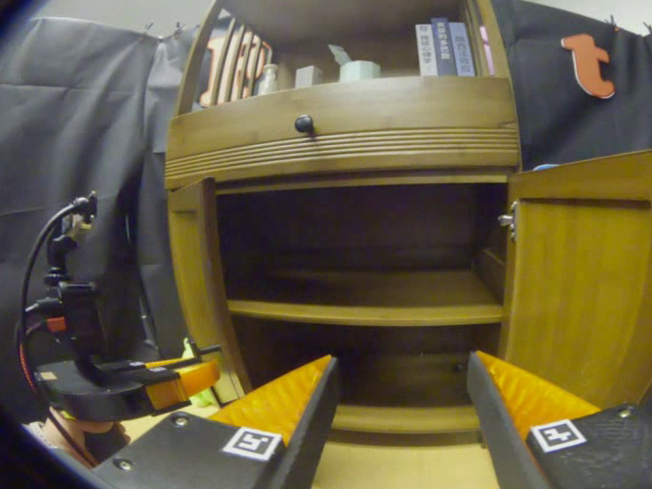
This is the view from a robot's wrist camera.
The round knob at (303, 124) or point (342, 79): which one is nearer the camera?

The round knob at (303, 124).

Tell me how far into the scene point (429, 26) sits, measured from the camera. (Unit: millimeters) A rough figure will do. Spell it out.

Four hundred seventy-five millimetres.

Check whether the camera can see a brown wooden shoe cabinet. (Y/N)

Y.

Give the pixel coordinates of a top shelf.

(377, 29)

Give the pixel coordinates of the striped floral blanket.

Not in frame.

